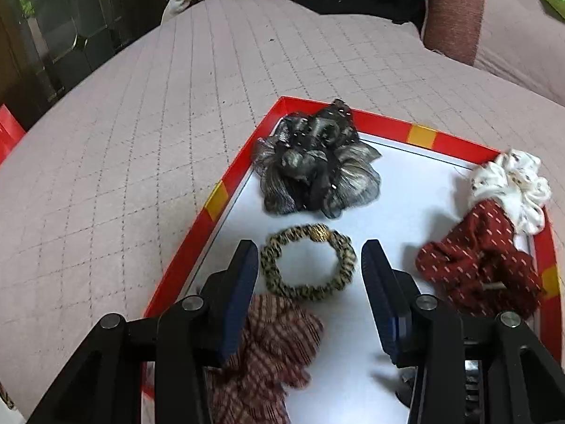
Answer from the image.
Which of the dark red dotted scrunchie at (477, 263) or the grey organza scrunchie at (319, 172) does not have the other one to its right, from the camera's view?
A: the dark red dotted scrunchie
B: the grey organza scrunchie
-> A
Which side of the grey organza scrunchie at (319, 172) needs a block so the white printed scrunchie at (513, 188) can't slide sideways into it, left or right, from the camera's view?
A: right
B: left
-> A
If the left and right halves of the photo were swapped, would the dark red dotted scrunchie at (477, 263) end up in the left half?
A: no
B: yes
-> B
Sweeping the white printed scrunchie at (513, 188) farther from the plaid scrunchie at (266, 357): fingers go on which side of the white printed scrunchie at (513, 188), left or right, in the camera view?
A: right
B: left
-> B
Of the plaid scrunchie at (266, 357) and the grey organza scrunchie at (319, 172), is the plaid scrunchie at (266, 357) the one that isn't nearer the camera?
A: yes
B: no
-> B
